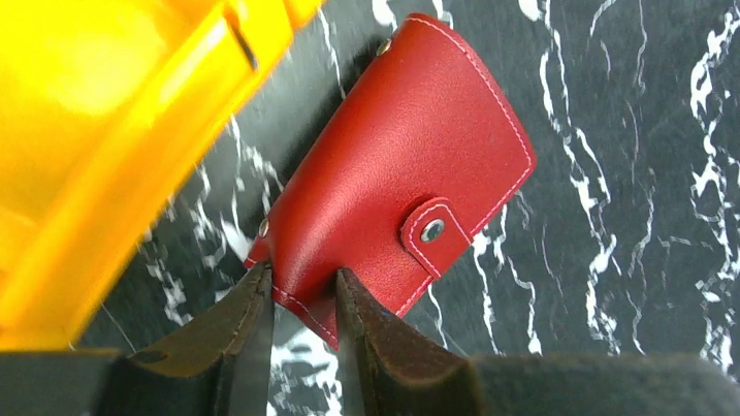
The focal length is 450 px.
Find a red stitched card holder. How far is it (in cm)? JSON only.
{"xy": [417, 164], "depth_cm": 14.7}
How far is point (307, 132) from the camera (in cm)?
16.7
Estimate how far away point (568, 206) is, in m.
0.216
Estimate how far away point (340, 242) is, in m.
0.142
